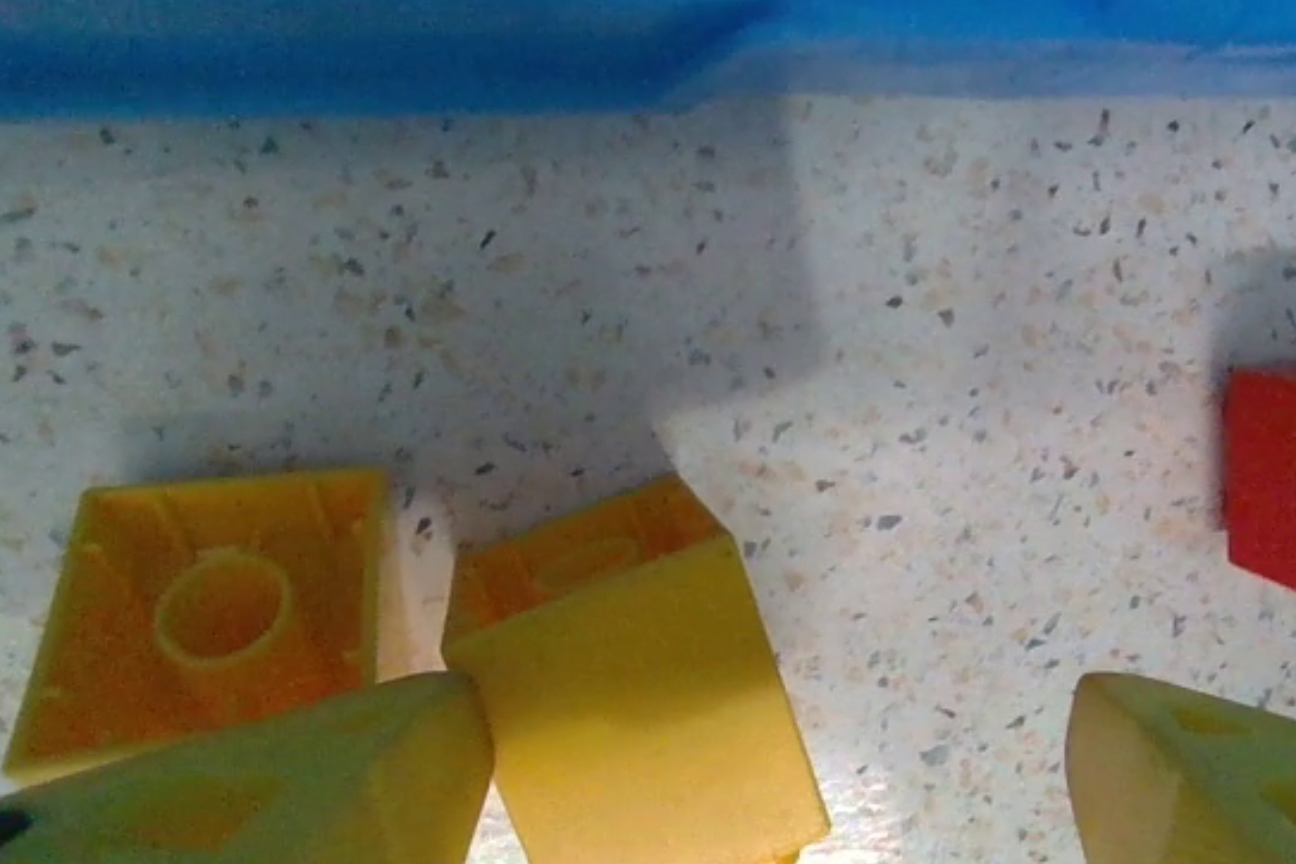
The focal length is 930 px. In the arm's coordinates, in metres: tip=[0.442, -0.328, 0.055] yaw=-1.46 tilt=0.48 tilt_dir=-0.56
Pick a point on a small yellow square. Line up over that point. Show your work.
Small yellow square: pixel (605, 631)
Going straight down, the gripper lands at: (747, 690)
Offset right in the image ≈ -0.015 m
Offset up in the image ≈ 0.008 m
Image right, in the arm's axes = (cos(yaw), sin(yaw)) = (cos(-1.46), sin(-1.46)) = (0.111, -0.994)
Image up, in the arm's axes = (-sin(yaw), cos(yaw)) = (0.994, 0.111)
Move = offset right × image right + offset up × image up = -0.015 × (0.111, -0.994) + 0.008 × (0.994, 0.111) = (0.006, 0.016) m
Target = tip + move = (0.442, -0.328) + (0.006, 0.016) = (0.448, -0.312) m
Distance to move = √(0.006² + 0.016²) = 0.017 m
Lined up to begin with (within 0.02 m)? 0.017 < 0.02, so yes
